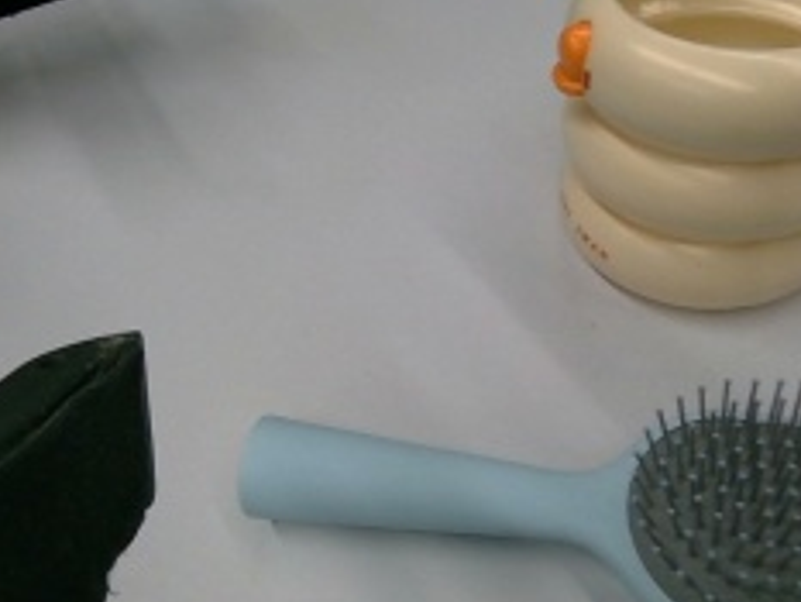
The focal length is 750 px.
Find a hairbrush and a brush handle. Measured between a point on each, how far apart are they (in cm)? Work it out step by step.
Hairbrush: at (730, 517), depth ≈ 18.9 cm
Brush handle: at (324, 476), depth ≈ 21.8 cm
Gap across the image ≈ 10.7 cm
Depth gap = 21.8 - 18.9 = 2.9 cm
Total distance = √(gap across the image² + depth gap²) = √(10.7² + 2.9²) = 11.1 cm
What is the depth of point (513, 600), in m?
0.208
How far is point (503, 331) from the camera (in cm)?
26.9
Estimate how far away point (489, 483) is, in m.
0.212
